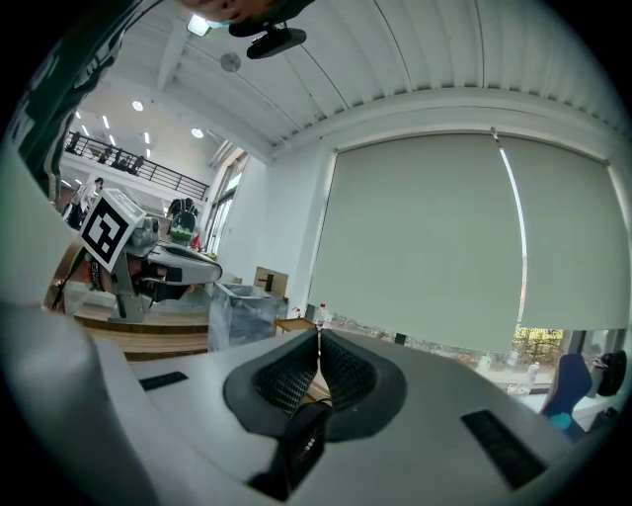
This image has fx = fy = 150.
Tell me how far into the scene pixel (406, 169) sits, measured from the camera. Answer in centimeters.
Roughly 120.6 centimeters from the viewpoint.
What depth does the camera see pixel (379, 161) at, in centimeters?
About 139.1 centimeters.
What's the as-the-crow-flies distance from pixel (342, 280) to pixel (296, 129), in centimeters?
They're about 222.1 centimeters apart.
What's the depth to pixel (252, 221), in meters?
The depth is 2.226 meters.
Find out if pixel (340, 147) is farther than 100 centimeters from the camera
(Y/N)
Y
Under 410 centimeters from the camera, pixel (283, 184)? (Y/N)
Y
